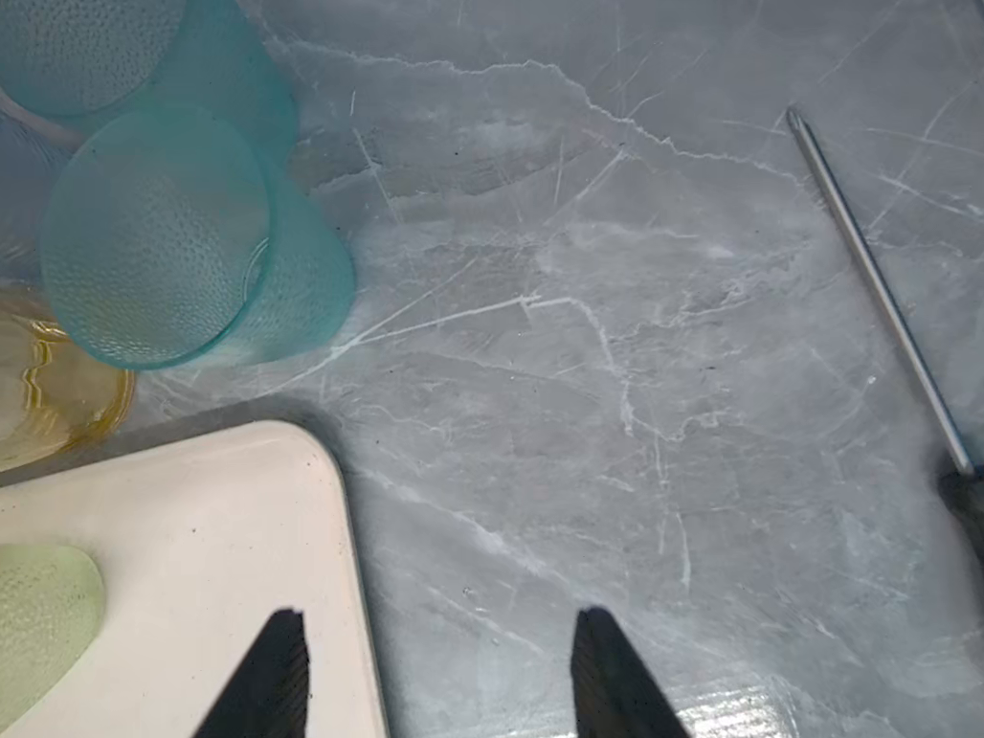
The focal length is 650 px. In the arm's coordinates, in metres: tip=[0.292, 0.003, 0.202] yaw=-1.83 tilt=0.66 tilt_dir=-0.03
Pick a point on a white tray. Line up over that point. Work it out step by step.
White tray: at (213, 525)
Going straight down, the gripper lands at: (523, 478)
Gap right in the image ≈ -0.140 m
Gap up in the image ≈ -0.021 m
Image right, in the arm's axes = (cos(yaw), sin(yaw)) = (cos(-1.83), sin(-1.83)) = (-0.256, -0.967)
Image up, in the arm's axes = (-sin(yaw), cos(yaw)) = (0.967, -0.256)
Move = gap right * image right + gap up * image up = -0.140 * (-0.256, -0.967) + (-0.021) * (0.967, -0.256) = (0.016, 0.141) m
New position = tip + move = (0.292, 0.003) + (0.016, 0.141) = (0.308, 0.144) m
Distance to move = sqrt(0.016^2 + 0.141^2) = 0.142 m
Already lined up (within 0.02 m)? 0.142 >= 0.02, so no
